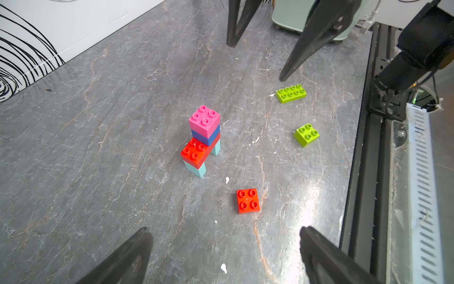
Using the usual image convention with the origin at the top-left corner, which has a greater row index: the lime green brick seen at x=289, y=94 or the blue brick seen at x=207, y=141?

The blue brick.

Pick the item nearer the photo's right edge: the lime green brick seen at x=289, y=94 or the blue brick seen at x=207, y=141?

The lime green brick.

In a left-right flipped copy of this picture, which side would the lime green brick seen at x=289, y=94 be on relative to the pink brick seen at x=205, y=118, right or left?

Left.

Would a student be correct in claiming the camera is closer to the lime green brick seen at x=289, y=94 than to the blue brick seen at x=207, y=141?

No.

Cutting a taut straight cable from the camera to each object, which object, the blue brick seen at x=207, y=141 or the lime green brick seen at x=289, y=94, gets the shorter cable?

The blue brick.

